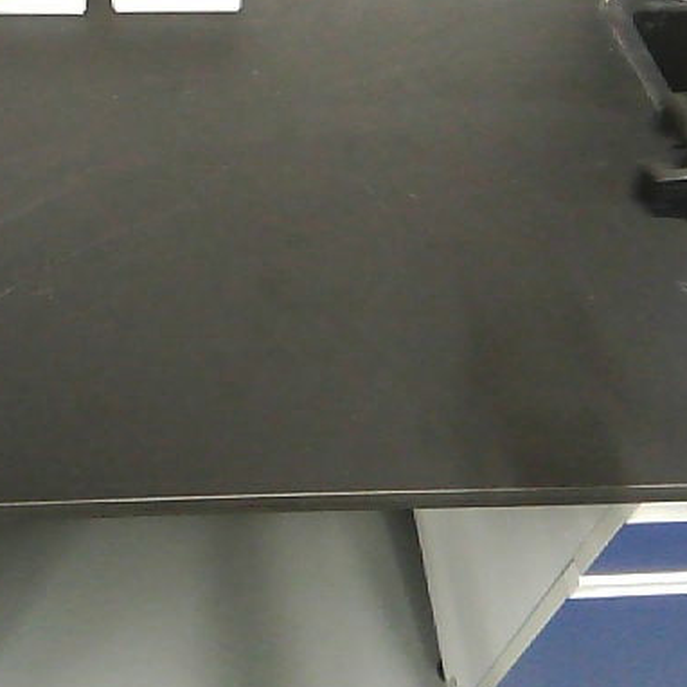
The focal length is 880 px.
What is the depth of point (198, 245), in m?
0.703
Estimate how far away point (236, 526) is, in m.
1.374
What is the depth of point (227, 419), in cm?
59.9
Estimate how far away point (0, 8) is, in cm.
90.1
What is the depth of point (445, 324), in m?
0.651
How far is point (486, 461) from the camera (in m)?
0.582
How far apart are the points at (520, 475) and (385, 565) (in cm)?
80.4
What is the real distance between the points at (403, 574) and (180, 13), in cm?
88.0
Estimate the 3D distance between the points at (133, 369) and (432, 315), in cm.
22.3
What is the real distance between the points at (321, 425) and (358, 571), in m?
0.811
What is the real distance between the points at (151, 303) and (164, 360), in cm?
5.4
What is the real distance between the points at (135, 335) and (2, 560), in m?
0.841
